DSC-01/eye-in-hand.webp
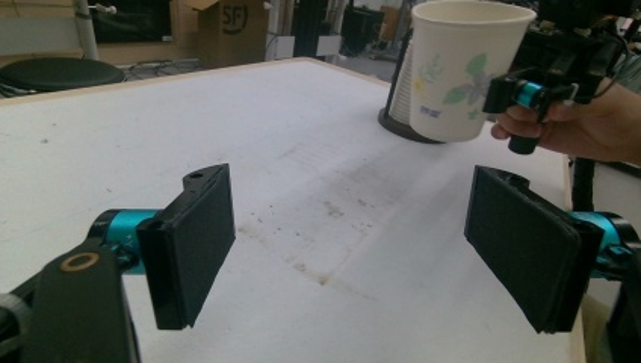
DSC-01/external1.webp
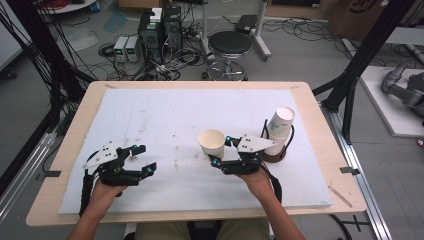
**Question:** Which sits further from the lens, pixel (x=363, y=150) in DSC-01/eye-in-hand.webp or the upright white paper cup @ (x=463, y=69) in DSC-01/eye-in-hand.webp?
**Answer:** pixel (x=363, y=150) in DSC-01/eye-in-hand.webp

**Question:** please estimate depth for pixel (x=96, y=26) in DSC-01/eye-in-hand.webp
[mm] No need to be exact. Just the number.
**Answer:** 2268

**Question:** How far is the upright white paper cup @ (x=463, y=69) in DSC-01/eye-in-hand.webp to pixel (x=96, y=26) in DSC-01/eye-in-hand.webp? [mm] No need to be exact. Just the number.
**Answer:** 2833

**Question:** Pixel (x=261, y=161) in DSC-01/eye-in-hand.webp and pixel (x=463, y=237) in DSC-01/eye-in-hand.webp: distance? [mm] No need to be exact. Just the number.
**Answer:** 195

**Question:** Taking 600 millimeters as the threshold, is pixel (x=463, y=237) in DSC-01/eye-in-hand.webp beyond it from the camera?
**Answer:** no

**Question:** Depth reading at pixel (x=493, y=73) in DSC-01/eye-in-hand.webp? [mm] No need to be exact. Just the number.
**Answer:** 206

